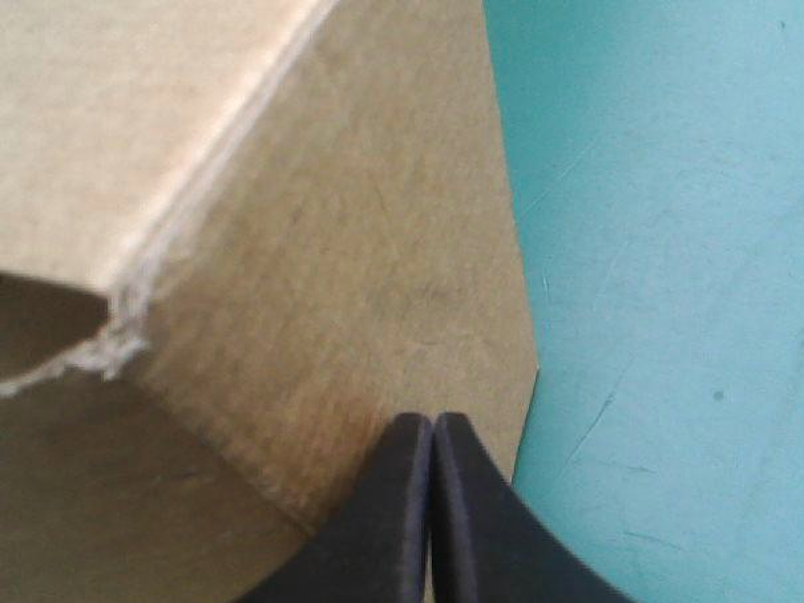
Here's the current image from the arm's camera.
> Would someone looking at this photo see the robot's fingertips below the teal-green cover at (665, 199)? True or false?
True
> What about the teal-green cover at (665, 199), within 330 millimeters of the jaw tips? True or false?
True
